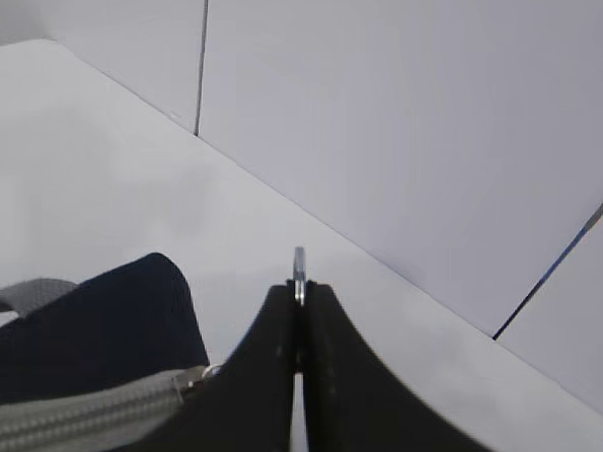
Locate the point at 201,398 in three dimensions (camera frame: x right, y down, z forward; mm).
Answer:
(-15, 25, 74)

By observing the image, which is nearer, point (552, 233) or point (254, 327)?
point (254, 327)

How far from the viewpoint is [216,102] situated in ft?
1.779

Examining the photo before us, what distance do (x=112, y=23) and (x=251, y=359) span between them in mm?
606

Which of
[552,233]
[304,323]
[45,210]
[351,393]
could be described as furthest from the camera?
[45,210]

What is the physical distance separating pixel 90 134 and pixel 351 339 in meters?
0.565

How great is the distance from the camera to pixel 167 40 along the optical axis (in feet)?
1.777

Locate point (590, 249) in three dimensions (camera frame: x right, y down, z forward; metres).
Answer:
(0.209, 0.017, 0.362)

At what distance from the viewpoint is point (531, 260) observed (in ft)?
1.297

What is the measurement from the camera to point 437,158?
0.405m

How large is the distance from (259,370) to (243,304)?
1.195 ft

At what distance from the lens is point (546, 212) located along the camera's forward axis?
369 mm

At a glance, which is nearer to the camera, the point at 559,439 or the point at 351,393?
the point at 351,393

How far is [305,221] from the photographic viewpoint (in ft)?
1.750

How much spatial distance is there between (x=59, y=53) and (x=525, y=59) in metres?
0.630

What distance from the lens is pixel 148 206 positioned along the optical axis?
510 millimetres

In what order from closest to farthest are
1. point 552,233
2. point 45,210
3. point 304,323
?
point 304,323 → point 552,233 → point 45,210

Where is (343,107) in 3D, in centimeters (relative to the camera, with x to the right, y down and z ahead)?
(3.7, -10.5, 44.0)

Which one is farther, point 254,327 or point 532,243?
point 532,243

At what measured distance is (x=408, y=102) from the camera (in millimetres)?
397

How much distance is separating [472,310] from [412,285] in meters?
0.060

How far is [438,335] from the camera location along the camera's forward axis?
0.451 meters

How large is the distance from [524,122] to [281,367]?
32.5 centimetres
